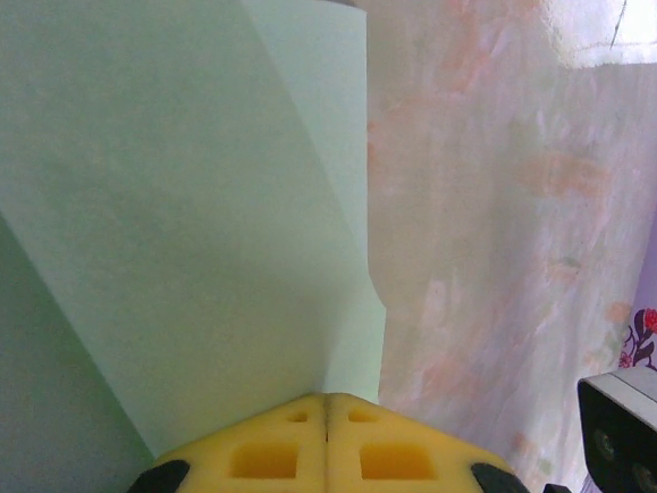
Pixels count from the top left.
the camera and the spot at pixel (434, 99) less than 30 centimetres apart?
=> yes
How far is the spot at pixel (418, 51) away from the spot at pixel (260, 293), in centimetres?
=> 6.5 centimetres
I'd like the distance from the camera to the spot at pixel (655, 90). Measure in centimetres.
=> 35.0 centimetres
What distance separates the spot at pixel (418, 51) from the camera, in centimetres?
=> 10.0 centimetres
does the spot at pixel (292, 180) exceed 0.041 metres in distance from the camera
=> yes
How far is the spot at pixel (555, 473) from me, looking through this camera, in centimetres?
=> 35.1 centimetres
